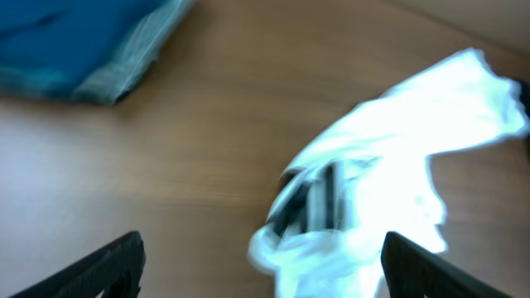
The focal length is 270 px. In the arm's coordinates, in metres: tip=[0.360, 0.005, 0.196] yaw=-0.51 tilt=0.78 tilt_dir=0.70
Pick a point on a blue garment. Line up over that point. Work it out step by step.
Blue garment: pixel (61, 34)
Going straight down, the gripper lands at: (199, 228)
Offset right in the picture ≈ -0.119 m
Offset up in the picture ≈ 0.139 m
Picture right, in the arm's axes = (cos(yaw), sin(yaw)) = (cos(-0.51), sin(-0.51)) = (0.873, -0.488)
Picture up, in the arm's axes = (-sin(yaw), cos(yaw)) = (0.488, 0.873)
Move = offset right × picture right + offset up × picture up = -0.119 × (0.873, -0.488) + 0.139 × (0.488, 0.873) = (-0.036, 0.179) m
Goal = tip + move = (0.360, 0.005) + (-0.036, 0.179) = (0.324, 0.184) m
Length of the move = √((-0.036)² + 0.179²) = 0.183 m
Lined up to begin with (within 0.02 m)? 0.183 ≥ 0.02, so no
